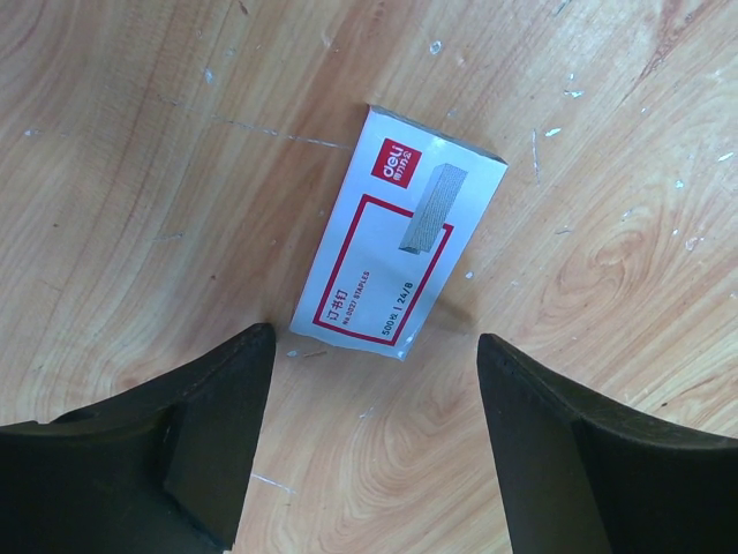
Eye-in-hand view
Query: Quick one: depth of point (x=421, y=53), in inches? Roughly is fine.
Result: roughly 4 inches
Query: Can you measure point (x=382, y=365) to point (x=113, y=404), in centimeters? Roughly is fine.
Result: roughly 10 centimeters
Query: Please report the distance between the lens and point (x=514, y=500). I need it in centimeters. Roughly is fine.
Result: roughly 11 centimeters
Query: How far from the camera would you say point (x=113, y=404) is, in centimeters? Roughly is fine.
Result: roughly 8 centimeters
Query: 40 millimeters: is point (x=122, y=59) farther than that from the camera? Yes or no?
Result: yes
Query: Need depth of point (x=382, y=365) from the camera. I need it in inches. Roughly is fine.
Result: roughly 6 inches
